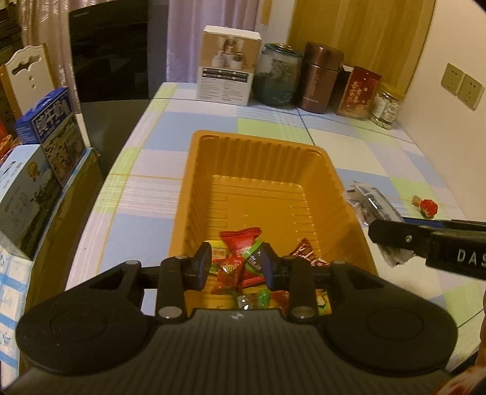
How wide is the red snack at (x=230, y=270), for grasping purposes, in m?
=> 0.024m.
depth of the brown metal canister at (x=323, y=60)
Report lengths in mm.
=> 492mm.
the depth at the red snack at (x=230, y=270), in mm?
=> 229mm.
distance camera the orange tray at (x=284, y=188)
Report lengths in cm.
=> 36.3cm.
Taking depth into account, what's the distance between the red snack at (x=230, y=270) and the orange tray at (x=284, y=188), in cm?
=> 18.1cm.
